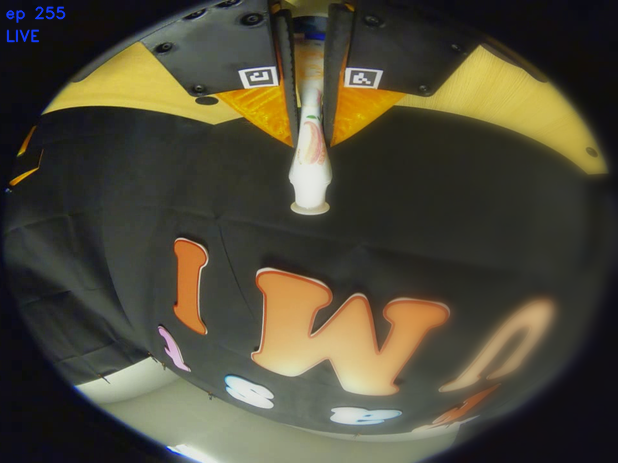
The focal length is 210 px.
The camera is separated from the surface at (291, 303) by 40.9 centimeters.
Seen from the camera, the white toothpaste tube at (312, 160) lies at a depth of 12.1 centimeters.
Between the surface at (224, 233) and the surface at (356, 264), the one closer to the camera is the surface at (356, 264).
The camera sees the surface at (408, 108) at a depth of 29.4 centimeters.
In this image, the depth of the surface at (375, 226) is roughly 34.1 centimeters.
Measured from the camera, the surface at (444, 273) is 29.6 centimeters away.
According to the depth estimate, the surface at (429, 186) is 29.9 centimeters from the camera.
